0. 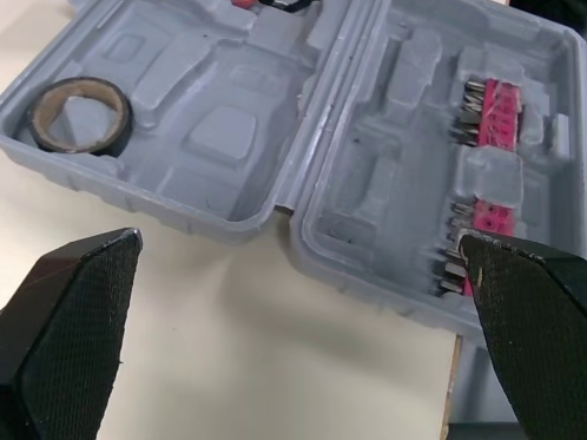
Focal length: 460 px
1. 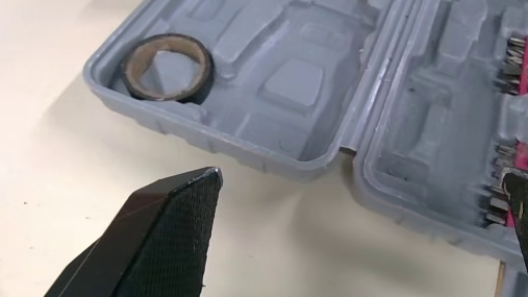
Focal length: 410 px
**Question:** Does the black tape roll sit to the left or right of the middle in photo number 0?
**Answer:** Left.

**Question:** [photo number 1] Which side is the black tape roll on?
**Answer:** Left.

